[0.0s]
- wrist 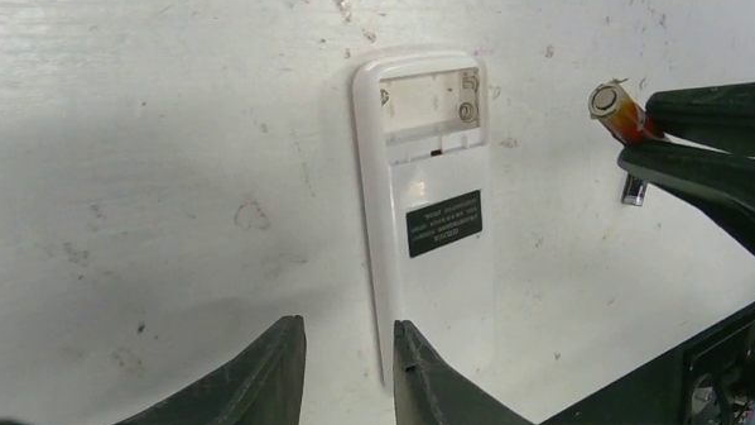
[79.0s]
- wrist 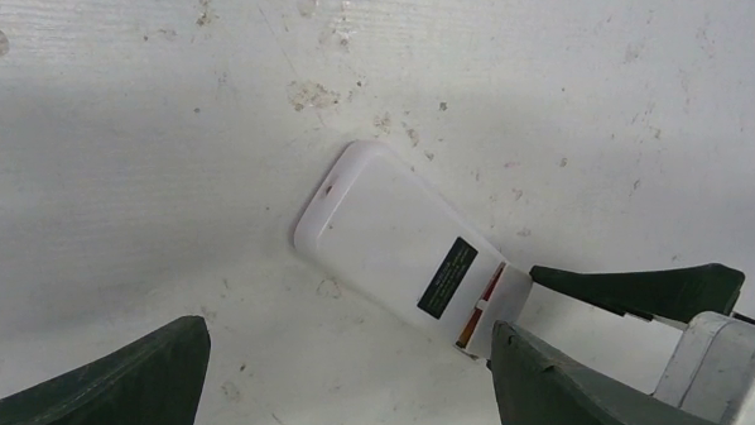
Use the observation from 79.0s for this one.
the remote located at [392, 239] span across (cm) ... 5.4
